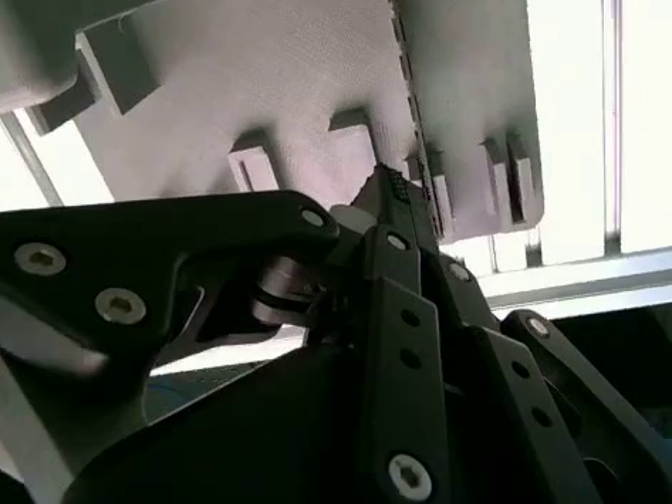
How much distance separates the camera from pixel <118, 455>?
1. 0.145 m
2. 0.040 m
3. 0.095 m
4. 0.062 m

4

how much farther is pixel <186, 81> compared to pixel <371, 391>
1. 0.359 m
2. 0.039 m
3. 0.171 m
4. 0.081 m

3

distance camera the tray near <283, 60>
1. 0.374 m
2. 0.239 m

2

Who's farther from the camera here, pixel <398, 484> or pixel <631, 66>?
1. pixel <631, 66>
2. pixel <398, 484>

1

Depth reading at pixel <482, 119>?
1. 0.366 m
2. 0.246 m

2

For the log: distance between pixel <398, 484> and the tray near <283, 60>?
1. 0.208 m
2. 1.108 m
3. 0.634 m
4. 0.363 m

1

Need depth of pixel <559, 128> from the camera.
1. 0.153 m
2. 0.094 m
3. 0.250 m

3

